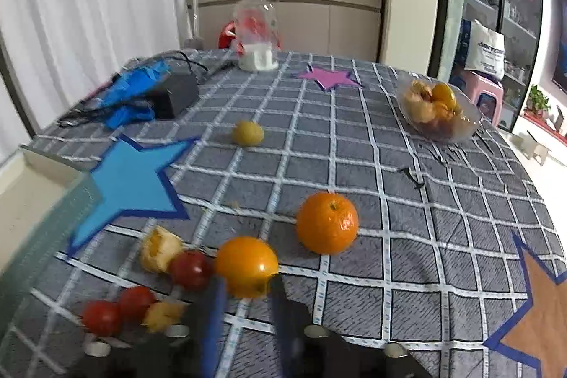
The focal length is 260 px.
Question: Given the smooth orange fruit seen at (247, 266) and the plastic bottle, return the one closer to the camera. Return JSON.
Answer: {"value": "smooth orange fruit"}

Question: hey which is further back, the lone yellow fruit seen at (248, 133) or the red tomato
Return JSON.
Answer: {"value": "lone yellow fruit"}

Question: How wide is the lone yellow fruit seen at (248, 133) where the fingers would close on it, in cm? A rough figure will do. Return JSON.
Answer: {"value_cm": 3}

